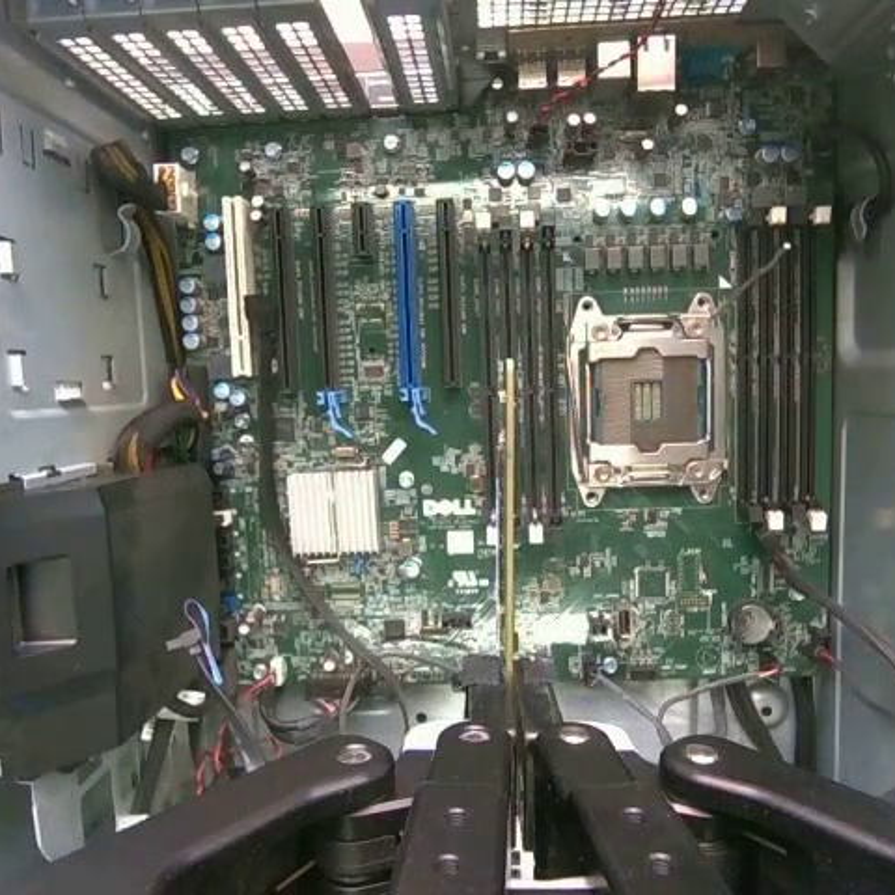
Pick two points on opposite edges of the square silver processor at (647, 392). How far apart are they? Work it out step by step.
True size ≈ 8.4 cm
Edges: (645, 313), (650, 485)
Size in pixels = √((650 - 645)² + (485 - 313)²) = 172 px
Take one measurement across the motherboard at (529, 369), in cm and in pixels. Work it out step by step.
True size ≈ 30.6 cm
Edges: (213, 380), (830, 360)
Size in pixels = √((830 - 213)² + (380 - 360)²) = 617 px
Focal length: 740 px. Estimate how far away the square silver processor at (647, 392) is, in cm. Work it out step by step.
Depth = focal length · true size / size in pixels = 740 · 8.4 / 172 = 36.1 cm
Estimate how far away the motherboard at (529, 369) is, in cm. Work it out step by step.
Depth = focal length · true size / size in pixels = 740 · 30.6 / 617 = 36.7 cm
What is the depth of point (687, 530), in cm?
37.0
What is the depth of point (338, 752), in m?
0.101
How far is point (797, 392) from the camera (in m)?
0.358
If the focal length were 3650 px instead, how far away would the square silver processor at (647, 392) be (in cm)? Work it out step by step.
Depth = focal length · true size / size in pixels = 3650 · 8.4 / 172 = 178.3 cm
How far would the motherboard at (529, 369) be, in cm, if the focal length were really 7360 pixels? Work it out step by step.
Depth = focal length · true size / size in pixels = 7360 · 30.6 / 617 = 365.0 cm
